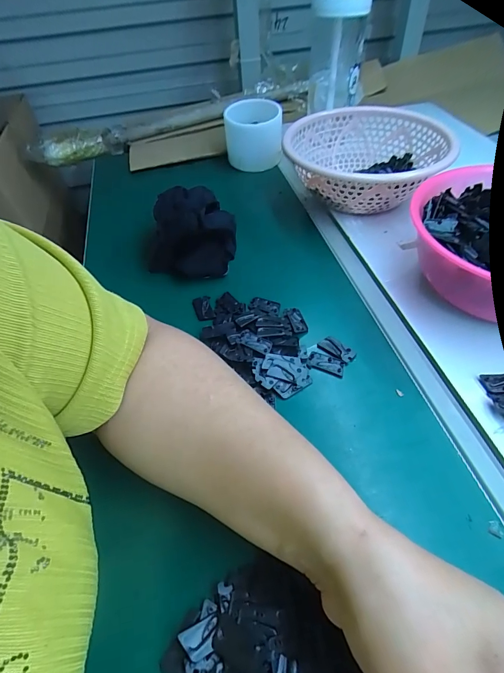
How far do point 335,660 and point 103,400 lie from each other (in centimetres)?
19.6

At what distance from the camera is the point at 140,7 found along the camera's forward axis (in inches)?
26.32

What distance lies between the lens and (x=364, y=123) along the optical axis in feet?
1.643

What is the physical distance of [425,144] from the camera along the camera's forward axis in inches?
18.32

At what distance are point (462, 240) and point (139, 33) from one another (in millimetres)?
749

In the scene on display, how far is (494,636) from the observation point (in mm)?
153

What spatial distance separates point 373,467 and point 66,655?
0.693ft

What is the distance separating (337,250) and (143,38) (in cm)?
62.9

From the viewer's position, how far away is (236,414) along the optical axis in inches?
8.85

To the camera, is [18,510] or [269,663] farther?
[269,663]

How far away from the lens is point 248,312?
1.241 ft

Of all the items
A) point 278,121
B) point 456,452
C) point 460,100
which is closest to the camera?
point 456,452

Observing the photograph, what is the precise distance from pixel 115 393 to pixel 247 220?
15.77 inches

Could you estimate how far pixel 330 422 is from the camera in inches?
11.82

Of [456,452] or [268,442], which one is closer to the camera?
[268,442]

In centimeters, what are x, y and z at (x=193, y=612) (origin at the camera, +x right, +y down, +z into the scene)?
(-3.6, 17.0, 22.6)

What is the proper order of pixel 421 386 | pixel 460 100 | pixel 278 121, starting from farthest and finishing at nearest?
pixel 460 100 > pixel 278 121 > pixel 421 386

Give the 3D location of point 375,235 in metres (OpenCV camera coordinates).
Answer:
(0.147, -0.120, 0.436)

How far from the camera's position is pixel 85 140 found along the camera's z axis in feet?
2.130

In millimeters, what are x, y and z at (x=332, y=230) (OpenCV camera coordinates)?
(101, -134, 463)

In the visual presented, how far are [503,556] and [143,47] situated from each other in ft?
3.070

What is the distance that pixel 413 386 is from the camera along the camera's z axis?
312 mm

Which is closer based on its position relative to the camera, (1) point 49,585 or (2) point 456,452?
(1) point 49,585
